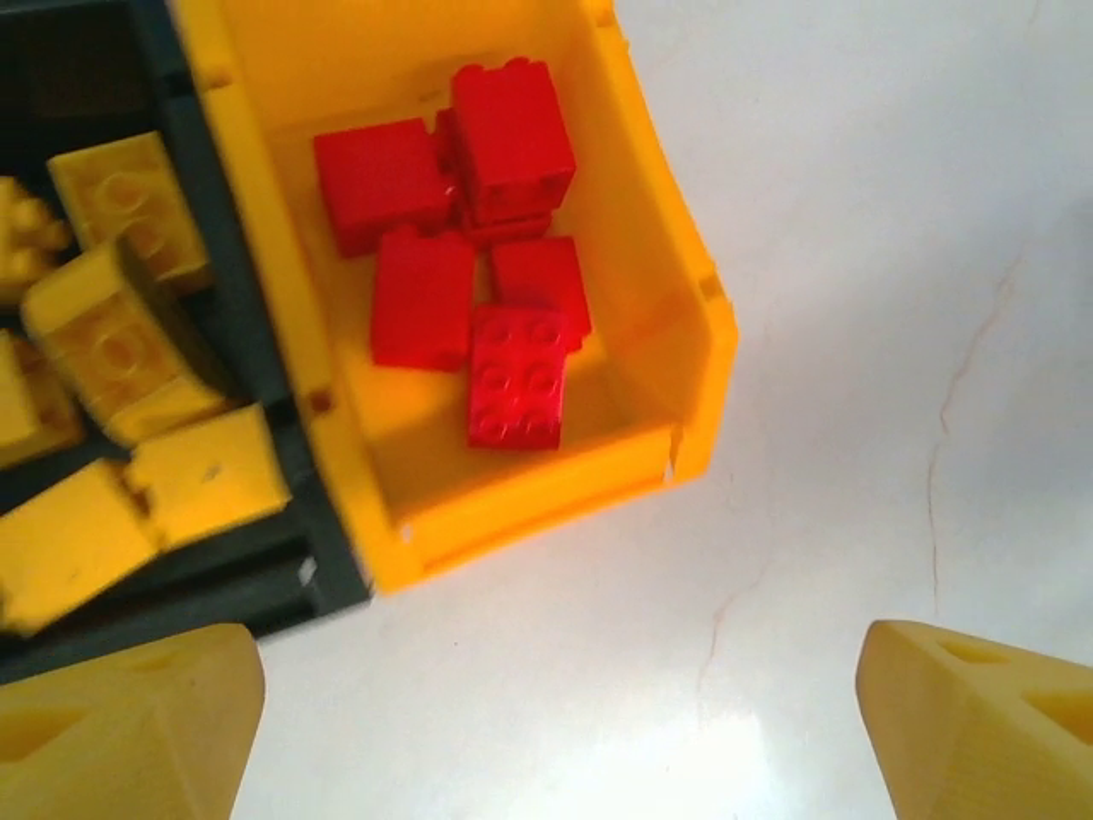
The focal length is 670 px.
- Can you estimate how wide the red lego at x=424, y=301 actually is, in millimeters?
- Around 33 mm.
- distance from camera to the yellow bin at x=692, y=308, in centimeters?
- Around 19.9 cm.
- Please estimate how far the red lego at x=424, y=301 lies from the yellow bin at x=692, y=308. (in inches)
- Around 3.5 in.
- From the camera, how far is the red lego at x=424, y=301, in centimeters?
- Around 22.4 cm.
